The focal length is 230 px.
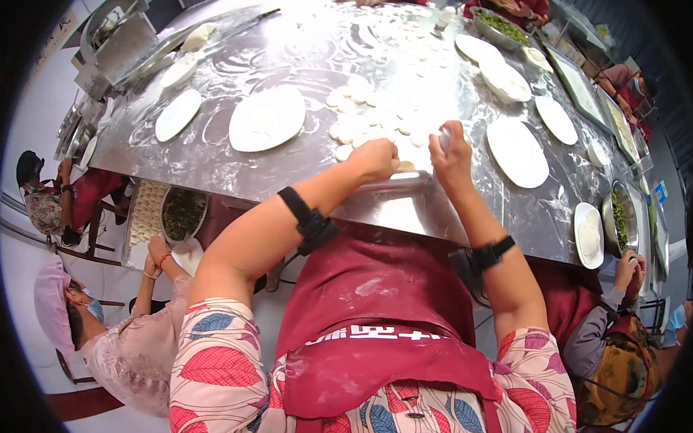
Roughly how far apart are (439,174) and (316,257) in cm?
27.6

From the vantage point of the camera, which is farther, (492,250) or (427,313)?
(427,313)

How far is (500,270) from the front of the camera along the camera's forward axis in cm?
27.7

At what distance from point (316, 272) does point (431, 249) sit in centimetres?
22.3

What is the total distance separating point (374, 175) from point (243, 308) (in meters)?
0.239

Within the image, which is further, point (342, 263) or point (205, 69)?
point (205, 69)

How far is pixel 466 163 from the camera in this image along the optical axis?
1.028ft

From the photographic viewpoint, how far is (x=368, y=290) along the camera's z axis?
370 millimetres

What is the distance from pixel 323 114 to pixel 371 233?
11.12 inches

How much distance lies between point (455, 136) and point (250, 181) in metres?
0.388

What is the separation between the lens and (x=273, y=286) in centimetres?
91.3

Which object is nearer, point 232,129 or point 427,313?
point 427,313

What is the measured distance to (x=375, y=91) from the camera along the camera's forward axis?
482mm

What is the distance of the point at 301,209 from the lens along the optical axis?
27.8 centimetres

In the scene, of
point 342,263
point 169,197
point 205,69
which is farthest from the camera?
point 169,197

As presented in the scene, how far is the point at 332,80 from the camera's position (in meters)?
0.500

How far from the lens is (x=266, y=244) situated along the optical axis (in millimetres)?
255

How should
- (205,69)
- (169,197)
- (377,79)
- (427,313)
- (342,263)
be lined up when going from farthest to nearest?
1. (169,197)
2. (205,69)
3. (377,79)
4. (342,263)
5. (427,313)

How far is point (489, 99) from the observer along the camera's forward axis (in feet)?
1.566

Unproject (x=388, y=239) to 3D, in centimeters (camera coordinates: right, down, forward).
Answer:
(8.4, 4.5, 45.2)

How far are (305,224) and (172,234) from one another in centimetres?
70.1

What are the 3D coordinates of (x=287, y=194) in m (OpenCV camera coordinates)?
(-0.073, -0.027, 0.281)

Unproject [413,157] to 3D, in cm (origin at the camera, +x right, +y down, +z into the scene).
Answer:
(13.1, -11.7, 43.1)
